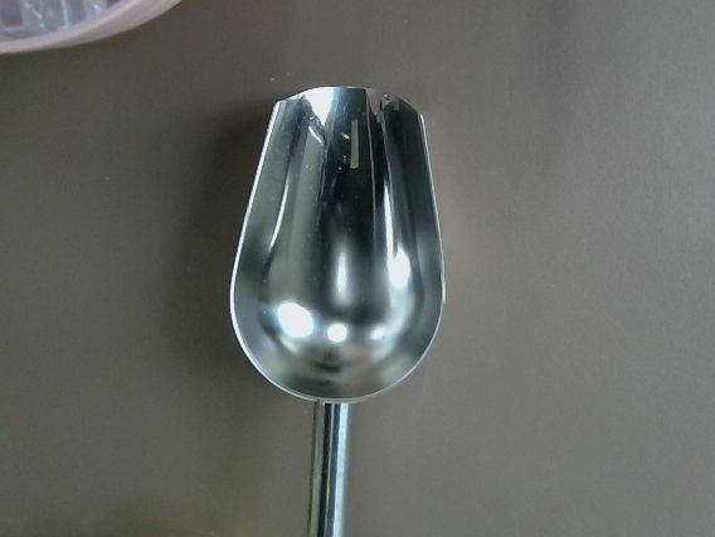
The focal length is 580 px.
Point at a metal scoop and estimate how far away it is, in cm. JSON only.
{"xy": [339, 261], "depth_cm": 28.3}
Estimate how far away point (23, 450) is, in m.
0.32
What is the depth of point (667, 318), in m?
0.31
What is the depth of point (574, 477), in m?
0.32
